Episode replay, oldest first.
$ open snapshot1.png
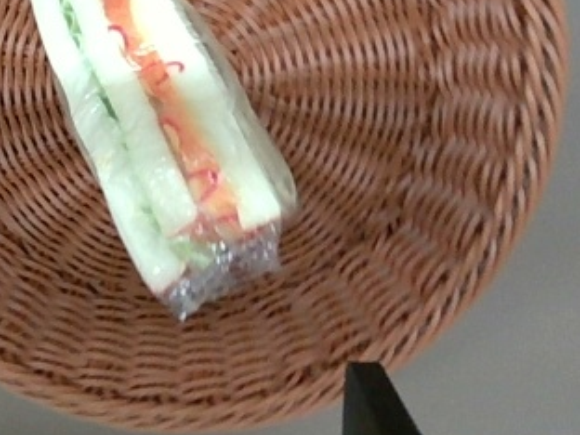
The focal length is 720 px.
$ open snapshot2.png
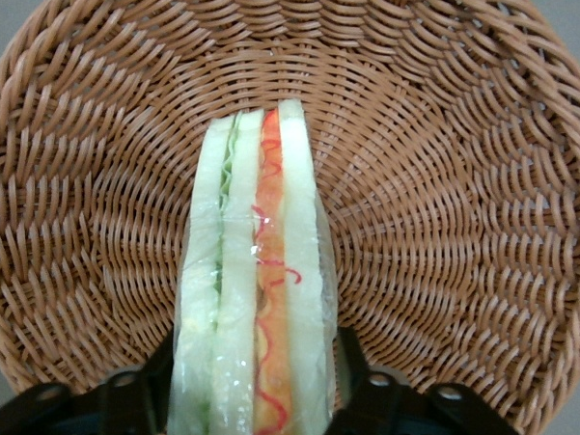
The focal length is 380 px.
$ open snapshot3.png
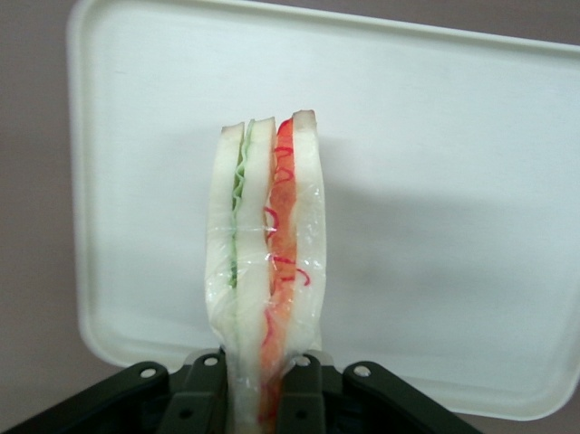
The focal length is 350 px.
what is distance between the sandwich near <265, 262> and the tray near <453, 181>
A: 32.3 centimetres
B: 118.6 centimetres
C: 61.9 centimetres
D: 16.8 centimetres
D
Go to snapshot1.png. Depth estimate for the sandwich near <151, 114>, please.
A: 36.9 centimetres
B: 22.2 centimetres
B
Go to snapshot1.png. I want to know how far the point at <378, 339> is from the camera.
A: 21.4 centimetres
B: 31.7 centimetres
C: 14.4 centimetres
B
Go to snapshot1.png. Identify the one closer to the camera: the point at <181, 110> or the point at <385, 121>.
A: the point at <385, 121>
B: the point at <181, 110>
B
